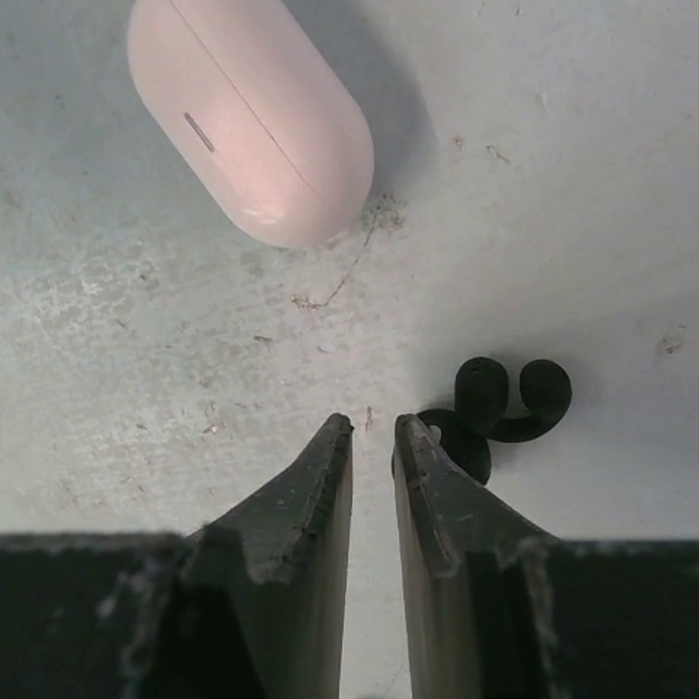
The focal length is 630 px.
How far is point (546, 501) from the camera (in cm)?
16.1
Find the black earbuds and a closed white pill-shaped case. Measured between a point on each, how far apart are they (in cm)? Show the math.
Black earbuds: at (545, 391), depth: about 14.1 cm
Closed white pill-shaped case: at (251, 118), depth: about 12.9 cm
Gap across the image: about 8.5 cm
Depth gap = 14.1 - 12.9 = 1.2 cm
Distance = sqrt(gap across the image^2 + depth gap^2) = sqrt(8.5^2 + 1.2^2) = 8.6 cm
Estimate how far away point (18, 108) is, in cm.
18.1
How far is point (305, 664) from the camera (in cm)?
6.6
